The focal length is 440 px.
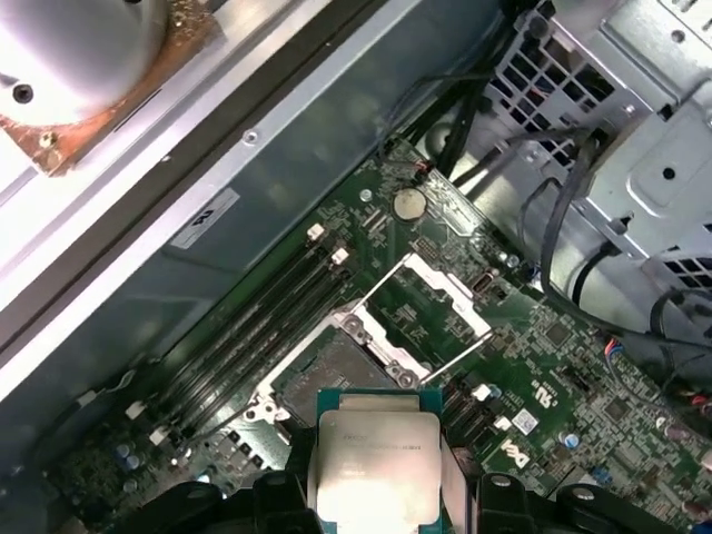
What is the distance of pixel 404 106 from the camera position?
0.260 metres

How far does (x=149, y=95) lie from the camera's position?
304 mm

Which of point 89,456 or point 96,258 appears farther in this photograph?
point 89,456

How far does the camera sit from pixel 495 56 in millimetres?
264

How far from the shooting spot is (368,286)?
276mm

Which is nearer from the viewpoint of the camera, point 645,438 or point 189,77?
point 645,438

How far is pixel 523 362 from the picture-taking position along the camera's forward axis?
0.897 feet

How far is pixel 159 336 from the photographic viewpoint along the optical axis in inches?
9.88

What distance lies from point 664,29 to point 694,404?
210mm

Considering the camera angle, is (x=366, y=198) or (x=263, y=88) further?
(x=366, y=198)

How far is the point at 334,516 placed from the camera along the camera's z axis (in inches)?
5.94

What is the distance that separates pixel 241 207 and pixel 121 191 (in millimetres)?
168

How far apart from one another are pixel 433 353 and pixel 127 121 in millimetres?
261

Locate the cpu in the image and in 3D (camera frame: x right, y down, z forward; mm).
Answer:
(373, 462), at (7, 66, 151)

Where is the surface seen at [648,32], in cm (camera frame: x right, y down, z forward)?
(13.7, -11.1, 20.3)

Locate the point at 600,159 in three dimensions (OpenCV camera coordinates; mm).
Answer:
(115, -52, 204)

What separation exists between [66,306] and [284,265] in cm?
15.4

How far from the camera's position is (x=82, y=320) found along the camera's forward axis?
0.410ft
